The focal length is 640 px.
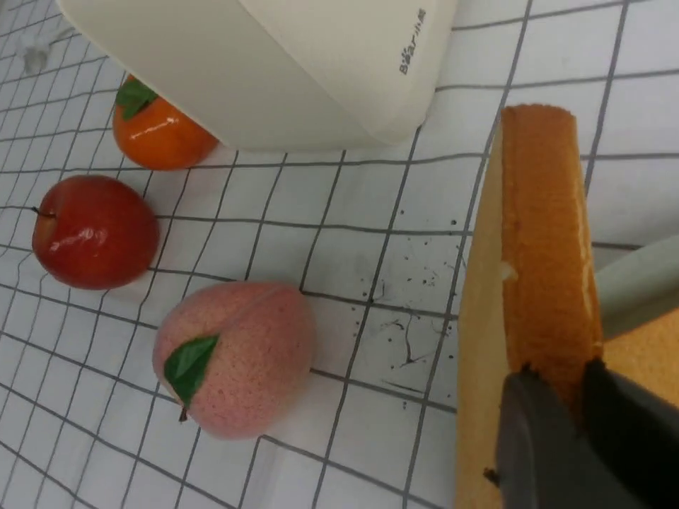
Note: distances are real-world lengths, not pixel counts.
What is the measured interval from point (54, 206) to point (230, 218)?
113 mm

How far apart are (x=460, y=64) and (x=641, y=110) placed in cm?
10.2

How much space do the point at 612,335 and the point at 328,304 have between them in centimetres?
16.1

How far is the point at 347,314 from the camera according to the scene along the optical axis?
33.3 cm

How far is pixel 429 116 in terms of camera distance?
1.138ft

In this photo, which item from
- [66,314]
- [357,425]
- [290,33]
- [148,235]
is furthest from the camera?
[66,314]

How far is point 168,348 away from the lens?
0.294 meters

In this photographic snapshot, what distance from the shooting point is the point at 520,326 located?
0.113 m

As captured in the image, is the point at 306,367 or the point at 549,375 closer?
the point at 549,375

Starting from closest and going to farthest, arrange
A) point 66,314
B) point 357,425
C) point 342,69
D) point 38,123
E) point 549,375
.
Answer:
point 549,375, point 342,69, point 357,425, point 66,314, point 38,123

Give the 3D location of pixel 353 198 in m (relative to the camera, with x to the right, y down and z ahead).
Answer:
(0.008, -0.031, 0.359)

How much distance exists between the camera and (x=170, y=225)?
46.2 centimetres

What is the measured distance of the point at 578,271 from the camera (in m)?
0.118

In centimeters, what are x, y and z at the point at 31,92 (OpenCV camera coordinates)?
(-35.9, -18.9, 73.9)

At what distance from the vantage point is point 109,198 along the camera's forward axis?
1.343 ft

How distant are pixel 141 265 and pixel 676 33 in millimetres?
336

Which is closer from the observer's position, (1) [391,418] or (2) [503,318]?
(2) [503,318]

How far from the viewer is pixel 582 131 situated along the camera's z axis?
0.955 feet

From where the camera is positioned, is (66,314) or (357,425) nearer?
(357,425)

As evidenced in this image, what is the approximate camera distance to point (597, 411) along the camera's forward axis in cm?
9.9

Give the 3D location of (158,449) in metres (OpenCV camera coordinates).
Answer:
(-0.111, 0.120, 0.387)

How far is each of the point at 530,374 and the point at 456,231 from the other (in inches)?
8.09

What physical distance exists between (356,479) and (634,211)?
0.167 meters
